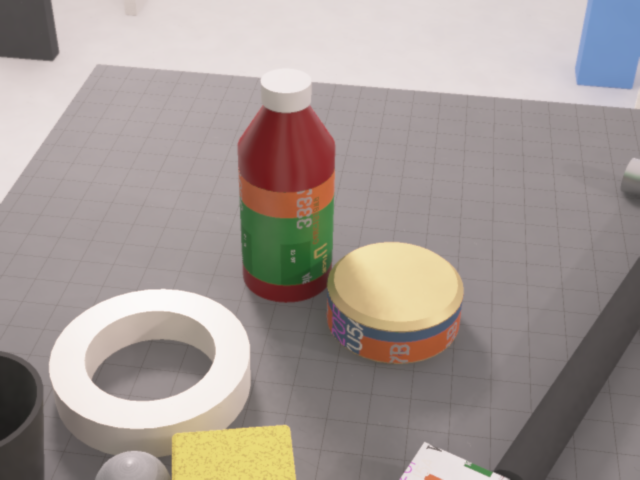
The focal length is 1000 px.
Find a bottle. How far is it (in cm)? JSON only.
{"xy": [286, 193], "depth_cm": 60.2}
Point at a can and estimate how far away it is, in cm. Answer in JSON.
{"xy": [394, 303], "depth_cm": 60.3}
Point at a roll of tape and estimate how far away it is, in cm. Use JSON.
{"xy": [133, 326], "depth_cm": 61.4}
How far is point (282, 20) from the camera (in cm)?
255.3
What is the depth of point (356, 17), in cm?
257.4
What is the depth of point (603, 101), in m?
2.24
